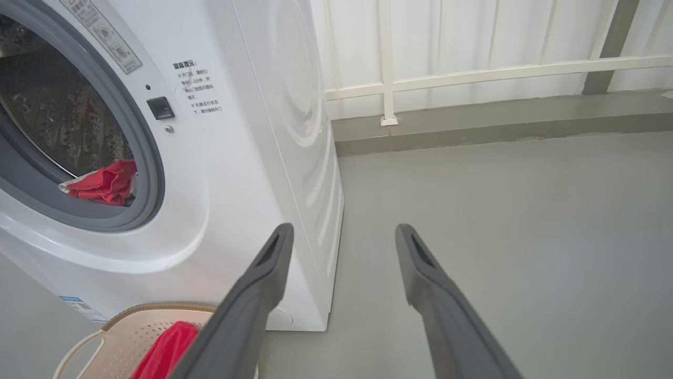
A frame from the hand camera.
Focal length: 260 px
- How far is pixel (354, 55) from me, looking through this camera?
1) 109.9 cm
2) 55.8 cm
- 1
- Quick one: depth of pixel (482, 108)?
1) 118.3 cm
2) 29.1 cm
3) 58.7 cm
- 1
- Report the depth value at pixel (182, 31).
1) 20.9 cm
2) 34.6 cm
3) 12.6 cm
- 1
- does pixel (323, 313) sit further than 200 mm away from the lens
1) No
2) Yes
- 2
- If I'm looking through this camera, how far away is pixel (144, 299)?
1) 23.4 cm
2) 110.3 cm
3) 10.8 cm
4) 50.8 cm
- 4
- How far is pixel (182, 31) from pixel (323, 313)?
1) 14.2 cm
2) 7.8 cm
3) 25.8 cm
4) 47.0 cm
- 4
